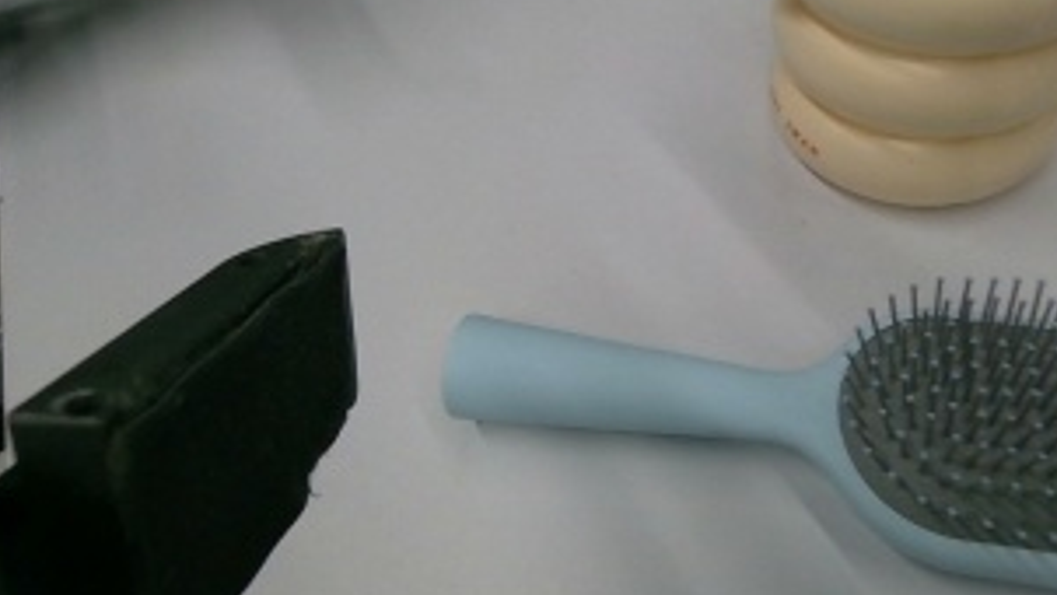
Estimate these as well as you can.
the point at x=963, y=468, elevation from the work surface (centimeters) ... 2.6
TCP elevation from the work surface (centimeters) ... 12.3
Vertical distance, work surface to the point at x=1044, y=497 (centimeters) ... 2.7
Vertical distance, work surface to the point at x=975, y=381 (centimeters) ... 2.8
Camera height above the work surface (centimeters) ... 21.4
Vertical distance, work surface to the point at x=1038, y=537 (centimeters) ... 2.2
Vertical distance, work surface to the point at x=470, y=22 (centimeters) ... 0.0
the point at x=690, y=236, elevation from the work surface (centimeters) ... 0.0
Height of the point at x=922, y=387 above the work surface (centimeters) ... 2.6
